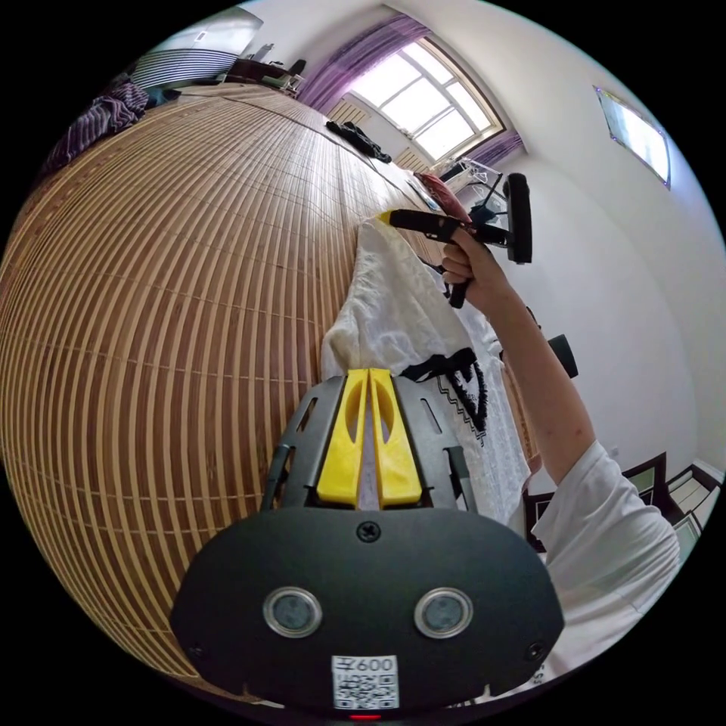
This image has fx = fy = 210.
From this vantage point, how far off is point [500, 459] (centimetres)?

~46.2 centimetres.

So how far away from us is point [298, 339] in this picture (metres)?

~0.207 metres.

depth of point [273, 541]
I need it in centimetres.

~4.2 centimetres.

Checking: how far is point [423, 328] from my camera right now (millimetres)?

~324 millimetres.

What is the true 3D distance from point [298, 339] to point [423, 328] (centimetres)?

~19.9 centimetres.

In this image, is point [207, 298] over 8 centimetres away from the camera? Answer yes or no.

Yes.

